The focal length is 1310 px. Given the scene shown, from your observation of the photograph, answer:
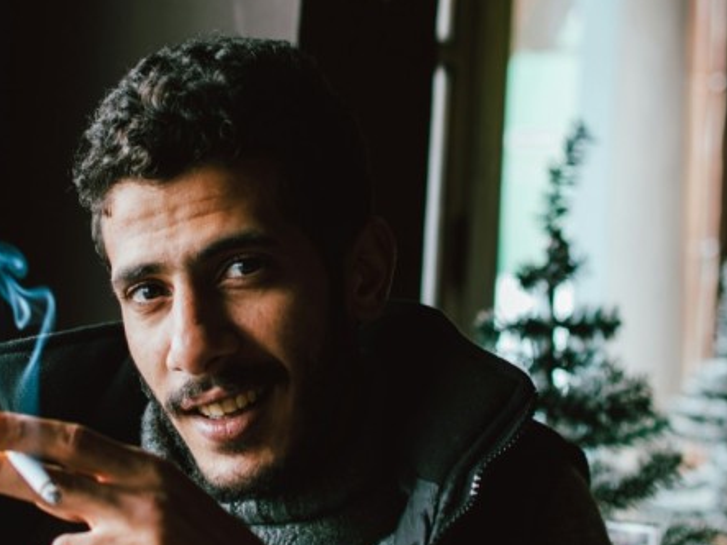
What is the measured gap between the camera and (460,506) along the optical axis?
1.35 m

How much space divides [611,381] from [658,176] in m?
3.38

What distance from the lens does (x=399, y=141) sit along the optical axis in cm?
240

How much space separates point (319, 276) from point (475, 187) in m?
1.84

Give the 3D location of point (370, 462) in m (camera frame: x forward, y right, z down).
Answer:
(1.49, 0.01, 0.21)

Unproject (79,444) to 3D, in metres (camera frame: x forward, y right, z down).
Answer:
(1.05, -0.23, 0.14)

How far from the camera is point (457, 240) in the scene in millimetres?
3239

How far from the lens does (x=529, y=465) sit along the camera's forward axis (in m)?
1.42

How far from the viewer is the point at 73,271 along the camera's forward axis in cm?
217

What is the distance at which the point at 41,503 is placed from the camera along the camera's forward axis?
1045mm

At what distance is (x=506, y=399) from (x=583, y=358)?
35.9 inches

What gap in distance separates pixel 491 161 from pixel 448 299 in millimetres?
388

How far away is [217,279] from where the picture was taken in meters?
1.40

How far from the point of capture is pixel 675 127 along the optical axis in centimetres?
559

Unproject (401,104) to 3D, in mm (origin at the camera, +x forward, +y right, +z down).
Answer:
(2401, 68, -307)

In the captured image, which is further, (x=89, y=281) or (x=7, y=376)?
(x=89, y=281)

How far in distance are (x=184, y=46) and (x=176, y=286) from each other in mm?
274

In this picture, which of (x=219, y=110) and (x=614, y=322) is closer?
(x=219, y=110)

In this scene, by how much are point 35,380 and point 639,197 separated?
164 inches

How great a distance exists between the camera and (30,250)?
86.4 inches

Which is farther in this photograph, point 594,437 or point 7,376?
point 594,437
